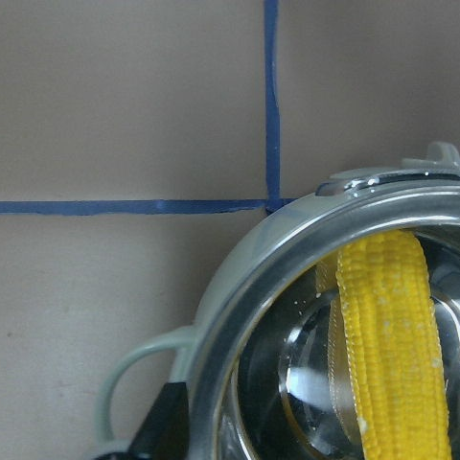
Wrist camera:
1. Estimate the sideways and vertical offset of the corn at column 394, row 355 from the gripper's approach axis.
right 52mm, down 27mm
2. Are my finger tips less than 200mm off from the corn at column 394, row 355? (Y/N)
Y
